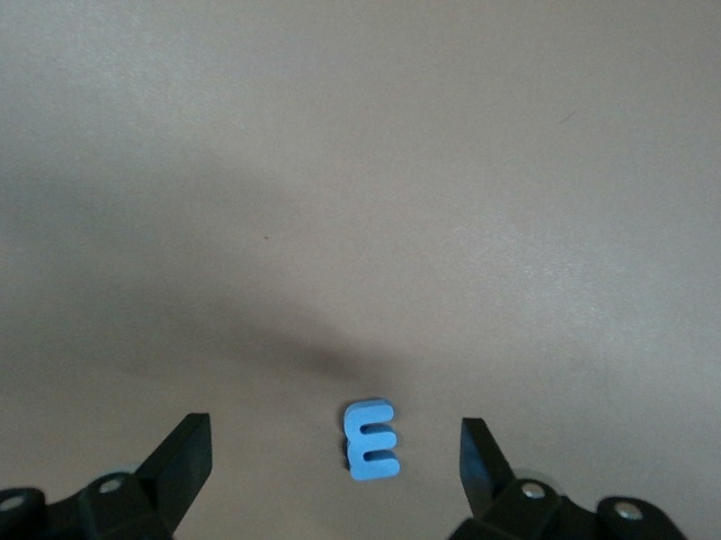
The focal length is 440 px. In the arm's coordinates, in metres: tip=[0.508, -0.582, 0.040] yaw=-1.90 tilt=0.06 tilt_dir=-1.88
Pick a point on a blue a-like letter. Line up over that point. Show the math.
Blue a-like letter: pixel (372, 439)
Going straight down, the gripper lands at: (336, 394)
Gap right in the picture ~ 0.016 m
Gap up in the picture ~ -0.020 m
Picture right, in the arm's axes = (cos(yaw), sin(yaw)) = (cos(-1.90), sin(-1.90)) = (-0.323, -0.946)
Picture up, in the arm's axes = (-sin(yaw), cos(yaw)) = (0.946, -0.323)
Move = gap right * picture right + gap up * picture up = 0.016 * (-0.323, -0.946) + (-0.020) * (0.946, -0.323) = (-0.024, -0.009) m
Target = tip + move = (0.508, -0.582) + (-0.024, -0.009) = (0.484, -0.591) m
Length of the move = sqrt((-0.024)**2 + (-0.009)**2) = 0.026 m
Lined up before moving (within 0.02 m)? 0.026 >= 0.02, so no
